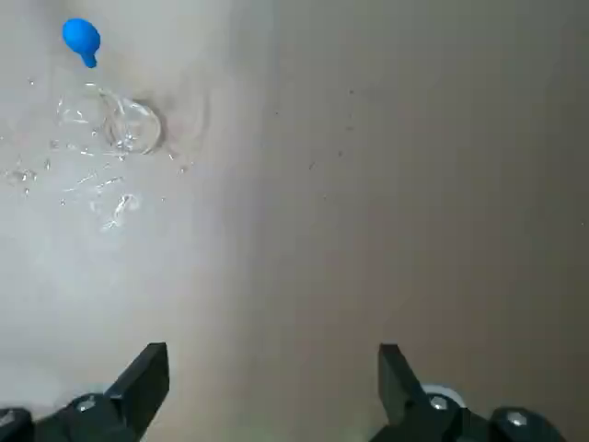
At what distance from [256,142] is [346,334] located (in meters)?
0.36

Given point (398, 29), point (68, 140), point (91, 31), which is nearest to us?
point (91, 31)

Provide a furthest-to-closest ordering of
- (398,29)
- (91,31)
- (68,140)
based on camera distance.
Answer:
(68,140), (398,29), (91,31)

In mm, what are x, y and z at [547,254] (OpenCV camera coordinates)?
(415, 53, 583)

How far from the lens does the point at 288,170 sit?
22.82 inches

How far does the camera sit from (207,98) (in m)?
0.57

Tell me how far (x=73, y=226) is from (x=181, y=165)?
8.61 inches

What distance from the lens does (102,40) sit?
0.56 metres

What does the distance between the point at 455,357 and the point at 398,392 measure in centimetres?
59.1

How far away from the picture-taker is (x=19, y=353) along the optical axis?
0.64 metres

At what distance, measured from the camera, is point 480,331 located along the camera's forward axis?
606 millimetres

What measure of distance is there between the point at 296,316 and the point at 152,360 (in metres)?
0.51

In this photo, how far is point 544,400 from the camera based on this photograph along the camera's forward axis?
62.0 cm

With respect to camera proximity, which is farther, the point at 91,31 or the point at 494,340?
the point at 494,340

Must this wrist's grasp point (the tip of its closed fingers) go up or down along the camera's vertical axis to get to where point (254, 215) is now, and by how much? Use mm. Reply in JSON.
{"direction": "up", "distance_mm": 67}

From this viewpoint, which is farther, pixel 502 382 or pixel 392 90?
pixel 502 382

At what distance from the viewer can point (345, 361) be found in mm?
623

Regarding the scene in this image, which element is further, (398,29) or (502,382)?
(502,382)

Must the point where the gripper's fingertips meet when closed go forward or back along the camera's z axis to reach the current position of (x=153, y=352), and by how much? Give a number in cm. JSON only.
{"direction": "back", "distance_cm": 2.7}

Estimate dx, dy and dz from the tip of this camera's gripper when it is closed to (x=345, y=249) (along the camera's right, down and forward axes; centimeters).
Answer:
(9.2, -1.1, 43.9)

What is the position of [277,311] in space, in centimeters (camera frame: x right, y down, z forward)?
(-3.1, 15.3, 61.4)

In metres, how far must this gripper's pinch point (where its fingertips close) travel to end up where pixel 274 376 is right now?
0.52

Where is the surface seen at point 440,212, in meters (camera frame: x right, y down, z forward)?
(0.236, -0.017, 0.580)

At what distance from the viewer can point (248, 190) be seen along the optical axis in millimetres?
586

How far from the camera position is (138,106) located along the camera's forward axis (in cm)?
57.1

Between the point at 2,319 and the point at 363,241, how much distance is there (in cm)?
65.2

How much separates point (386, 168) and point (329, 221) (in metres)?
0.12
